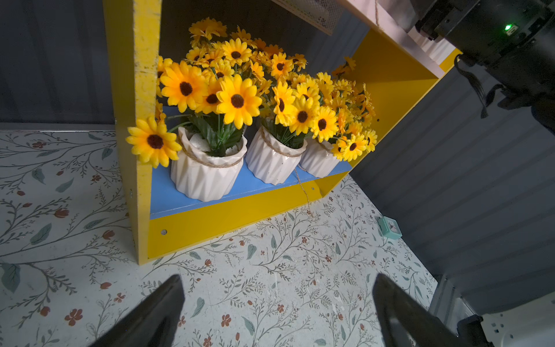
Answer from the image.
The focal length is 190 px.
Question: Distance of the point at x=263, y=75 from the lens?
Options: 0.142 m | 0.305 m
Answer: 0.305 m

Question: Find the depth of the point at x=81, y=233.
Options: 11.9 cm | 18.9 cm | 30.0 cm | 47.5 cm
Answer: 30.0 cm

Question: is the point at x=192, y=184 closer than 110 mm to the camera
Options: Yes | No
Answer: No

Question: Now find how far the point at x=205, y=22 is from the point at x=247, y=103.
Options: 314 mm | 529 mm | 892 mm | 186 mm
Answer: 186 mm

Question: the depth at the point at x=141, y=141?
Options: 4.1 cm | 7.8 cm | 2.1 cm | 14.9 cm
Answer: 14.9 cm

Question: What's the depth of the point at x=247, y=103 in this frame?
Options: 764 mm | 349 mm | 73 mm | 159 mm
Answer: 159 mm

